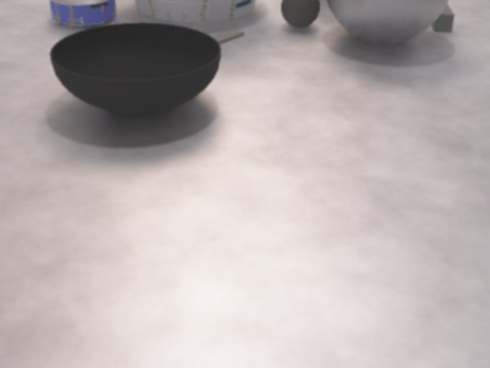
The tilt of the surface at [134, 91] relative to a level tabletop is 79 deg.
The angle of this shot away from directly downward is 59 deg.
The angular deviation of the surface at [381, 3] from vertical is 8 deg.
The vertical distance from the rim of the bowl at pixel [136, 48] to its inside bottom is 54 millimeters.
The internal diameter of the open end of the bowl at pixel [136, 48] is 162 millimeters.
